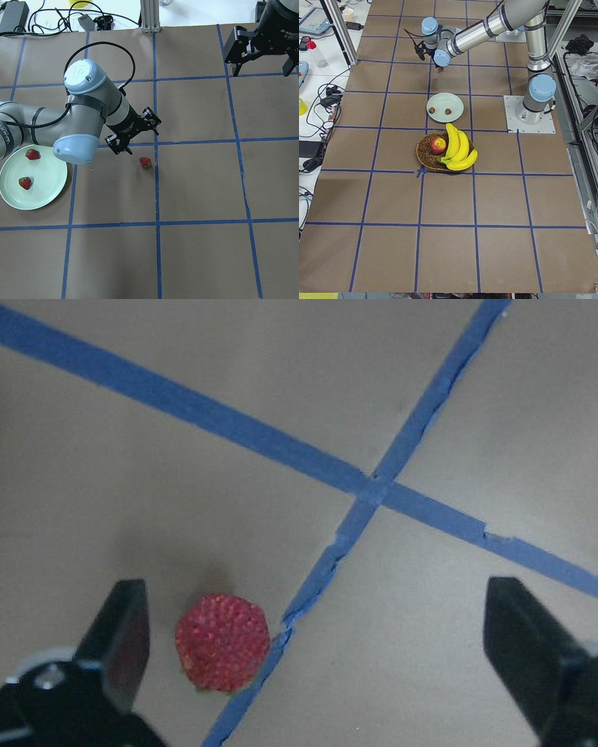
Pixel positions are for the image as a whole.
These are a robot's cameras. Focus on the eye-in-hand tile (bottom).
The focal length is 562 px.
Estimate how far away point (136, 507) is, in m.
0.178
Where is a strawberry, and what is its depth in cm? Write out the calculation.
Pixel: (222, 643)
Edge pixels: (223, 593), (223, 692)
Size in the image = 692 - 593 = 99 px
Real size ≈ 3.1 cm
Distance from the camera = focal length × real size / size in the image = 562 × 3.1 / 99 = 17.6 cm
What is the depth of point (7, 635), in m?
0.184
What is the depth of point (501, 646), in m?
0.133
